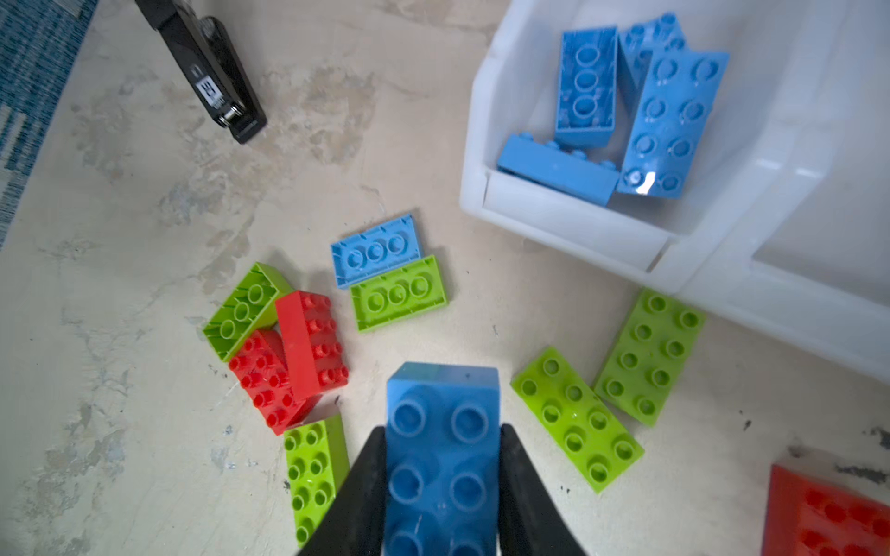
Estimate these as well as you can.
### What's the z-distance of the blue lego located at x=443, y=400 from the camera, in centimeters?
I'd estimate 8.7 cm.

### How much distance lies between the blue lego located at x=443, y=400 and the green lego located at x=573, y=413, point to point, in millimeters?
Roughly 108 mm in a straight line.

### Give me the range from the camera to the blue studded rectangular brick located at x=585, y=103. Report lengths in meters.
That's 0.183 m.

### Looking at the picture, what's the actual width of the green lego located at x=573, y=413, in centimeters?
Somewhere near 3.1 cm.

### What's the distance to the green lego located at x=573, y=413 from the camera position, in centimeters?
Approximately 16.3 cm.

